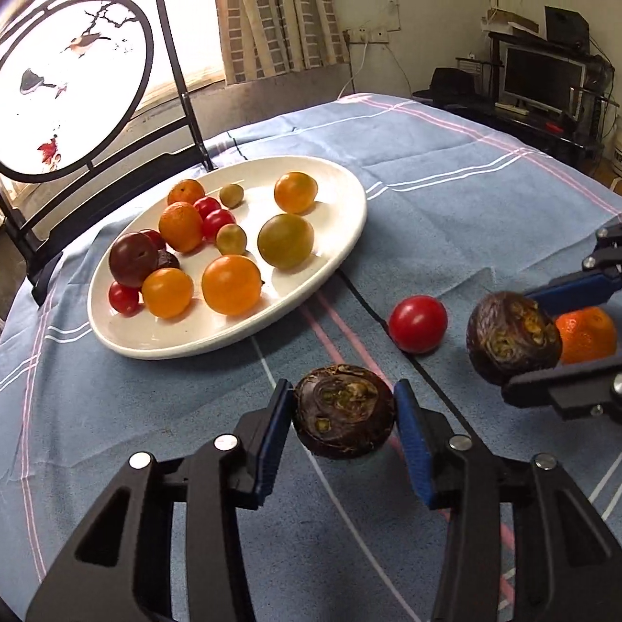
Width across the red tomato, please. (Unit: centimeters) -> approximately 3.0 centimetres
In the actual world, the orange at (585, 335) is how far from the blue cloth at (465, 201), in centimeters? -> approximately 18.0 centimetres
